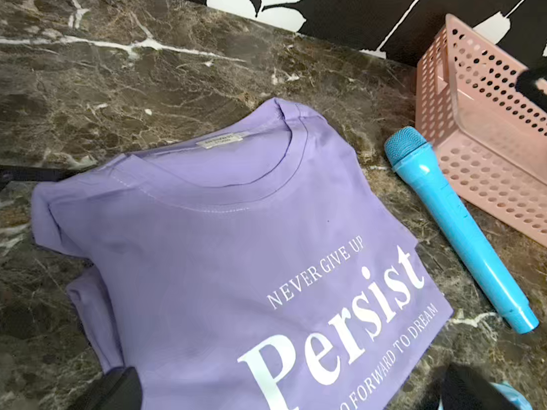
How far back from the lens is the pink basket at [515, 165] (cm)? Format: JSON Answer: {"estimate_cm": 37.1}
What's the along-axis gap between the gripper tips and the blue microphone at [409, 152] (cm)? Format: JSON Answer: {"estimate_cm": 28.7}
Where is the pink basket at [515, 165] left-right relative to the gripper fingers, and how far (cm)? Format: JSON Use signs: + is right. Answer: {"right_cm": 25.1}
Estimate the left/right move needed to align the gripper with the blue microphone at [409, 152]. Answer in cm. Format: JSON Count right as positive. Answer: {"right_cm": 13.3}
